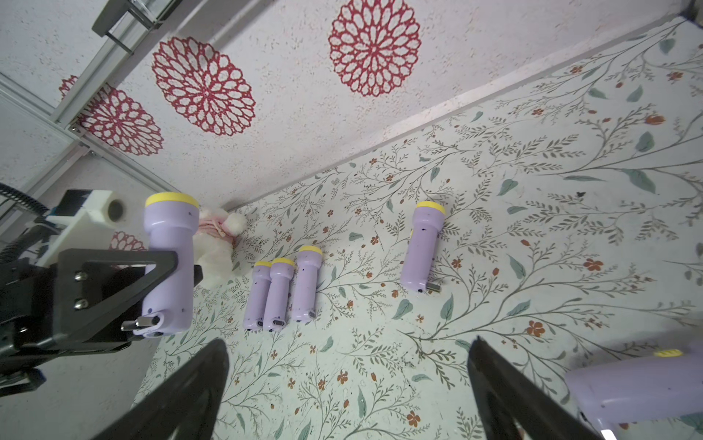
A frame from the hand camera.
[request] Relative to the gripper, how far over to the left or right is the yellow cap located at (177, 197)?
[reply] Left by 6.6 inches.
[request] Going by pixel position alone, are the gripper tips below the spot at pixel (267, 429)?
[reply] No.
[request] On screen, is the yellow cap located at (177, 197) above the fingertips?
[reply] Yes.
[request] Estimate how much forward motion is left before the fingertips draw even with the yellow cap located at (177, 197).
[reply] Approx. 6.1 inches.
